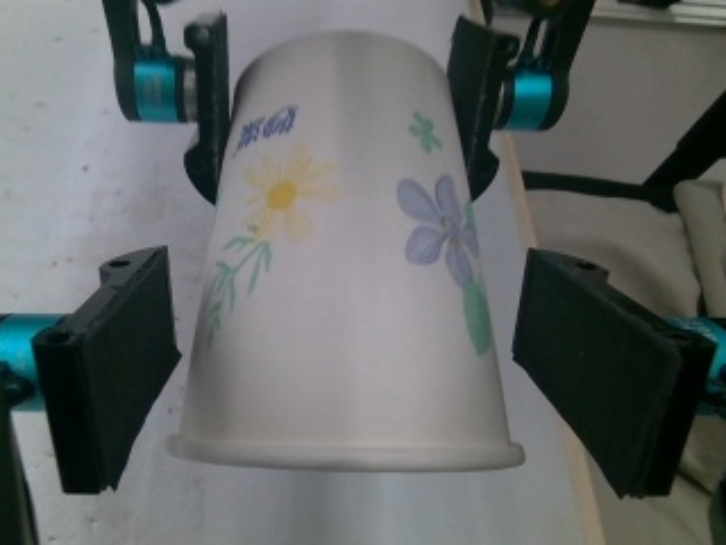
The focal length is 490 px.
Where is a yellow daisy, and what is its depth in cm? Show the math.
Pixel: (289, 185)
Opposite edges: (257, 193), (339, 193)
Span in the image = 339 - 257 = 82 px
Real span ~ 1.3 cm
Depth = focal length * real span / span in the image = 490 * 1.3 / 82 = 7.8 cm
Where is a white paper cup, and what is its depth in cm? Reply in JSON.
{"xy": [343, 375], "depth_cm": 6.5}
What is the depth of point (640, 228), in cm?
37.0
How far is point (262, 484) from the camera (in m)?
0.183
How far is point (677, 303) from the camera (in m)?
0.334
